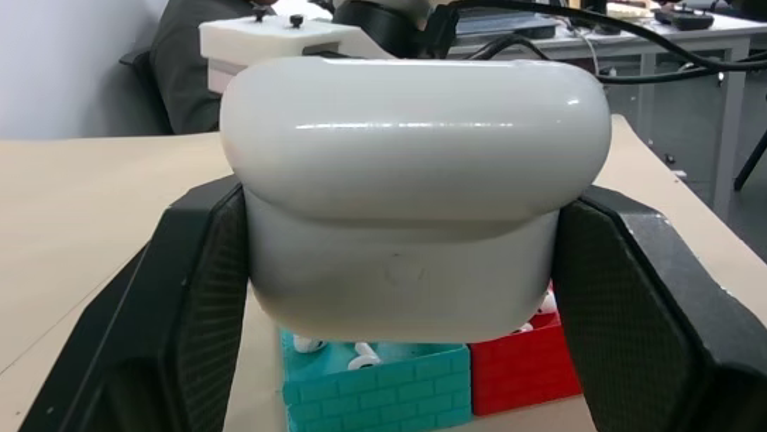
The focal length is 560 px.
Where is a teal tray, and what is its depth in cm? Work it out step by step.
Location: (368, 393)
Edges: (282, 394), (469, 389)
Apparent span = √((469 − 282)² + (394 − 389)²) = 187 px
True span ≈ 8.1 cm
Distance from the camera = focal length × true span ÷ apparent span = 560 × 8.1 ÷ 187 = 24.3 cm
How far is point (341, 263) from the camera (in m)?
0.085
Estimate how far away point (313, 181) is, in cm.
7.6
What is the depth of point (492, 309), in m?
0.090
